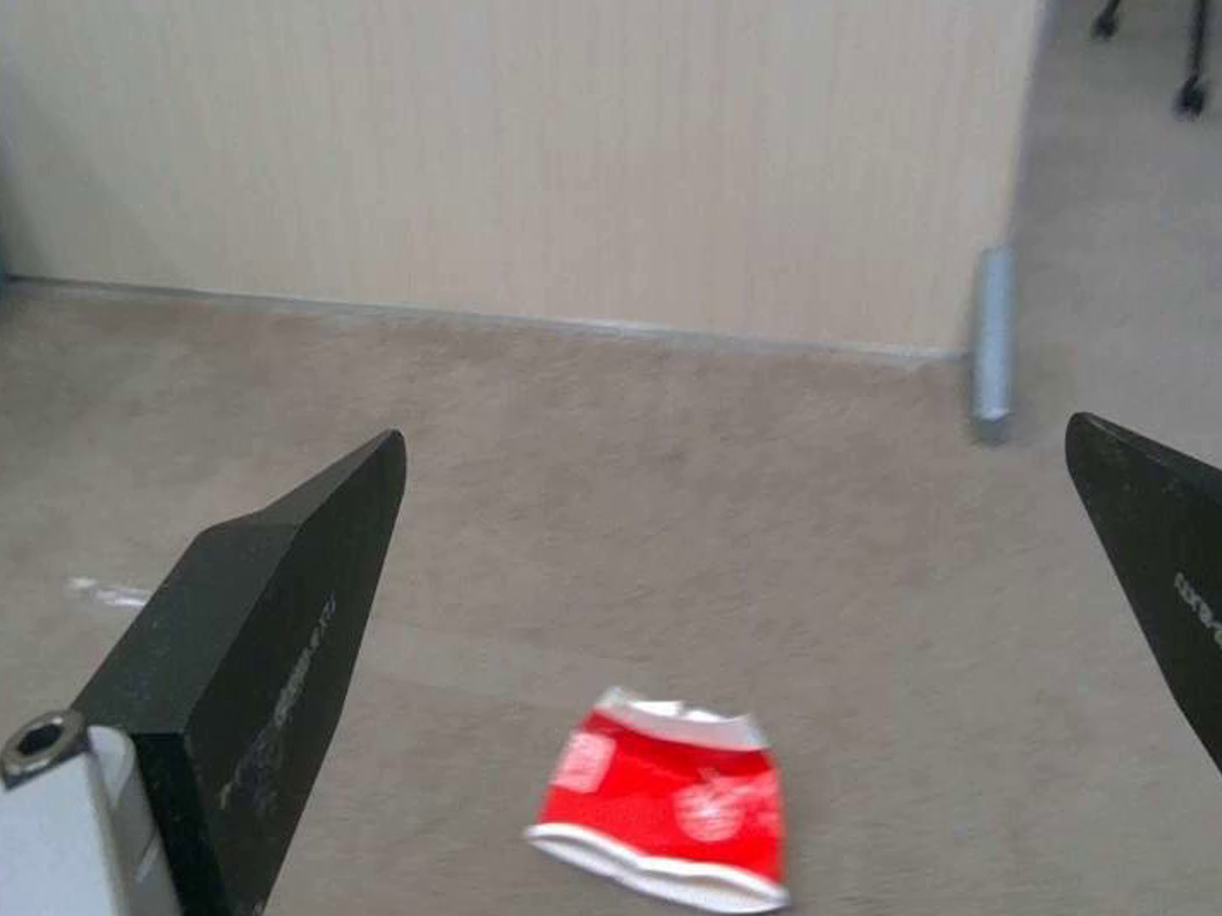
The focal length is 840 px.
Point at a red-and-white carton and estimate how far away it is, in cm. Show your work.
Position in the image: (662, 820)
Edge pixels: (550, 776), (784, 826)
Apparent size = √((784 − 550)² + (826 − 776)²) = 239 px
True size ≈ 15.9 cm
Distance from the camera = focal length × true size / apparent size = 840 × 15.9 / 239 = 55.9 cm
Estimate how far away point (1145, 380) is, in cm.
96.1
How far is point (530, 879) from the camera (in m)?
0.54
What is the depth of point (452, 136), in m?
0.94
